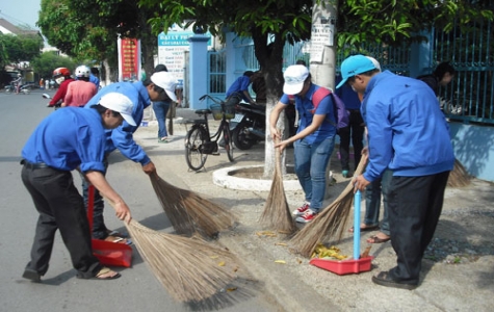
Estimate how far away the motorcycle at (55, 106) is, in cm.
882.0
